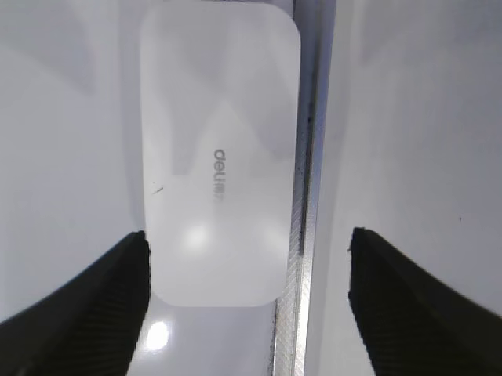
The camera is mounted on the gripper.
Would moving the gripper 1.6 in in its pointing direction leave it still before the rail @ (310,157)? Reply YES or NO. -> YES
Is the eraser @ (220,157) further left than the gripper is? Reply YES or NO. -> YES
Is the gripper pointing at the rail @ (310,157) tightly enough, meaning within 0.9 in? Reply YES or NO. -> NO
